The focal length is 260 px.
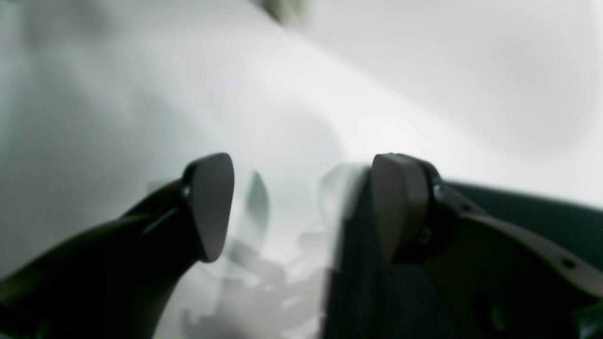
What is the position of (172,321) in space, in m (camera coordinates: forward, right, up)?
(0.138, -0.073, -0.081)

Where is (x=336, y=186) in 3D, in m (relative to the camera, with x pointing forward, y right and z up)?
(0.141, 0.016, -0.008)

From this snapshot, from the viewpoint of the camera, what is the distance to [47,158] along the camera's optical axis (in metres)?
0.14

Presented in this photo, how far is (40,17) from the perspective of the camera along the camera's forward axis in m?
0.16

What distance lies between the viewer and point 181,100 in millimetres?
147

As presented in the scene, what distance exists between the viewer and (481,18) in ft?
0.49

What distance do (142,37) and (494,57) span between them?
208 millimetres

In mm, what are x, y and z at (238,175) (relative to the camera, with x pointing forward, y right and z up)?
(142, -38, -2)

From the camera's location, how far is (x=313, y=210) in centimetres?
14.0

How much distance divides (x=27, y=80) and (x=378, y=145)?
0.701ft

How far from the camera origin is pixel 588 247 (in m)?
0.14

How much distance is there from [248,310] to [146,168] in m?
0.10

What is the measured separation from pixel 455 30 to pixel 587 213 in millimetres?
126

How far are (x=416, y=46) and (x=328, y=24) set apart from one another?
0.174 ft

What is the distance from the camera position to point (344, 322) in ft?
0.47

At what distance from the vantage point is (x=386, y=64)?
0.15m

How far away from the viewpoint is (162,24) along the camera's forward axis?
15.2 cm
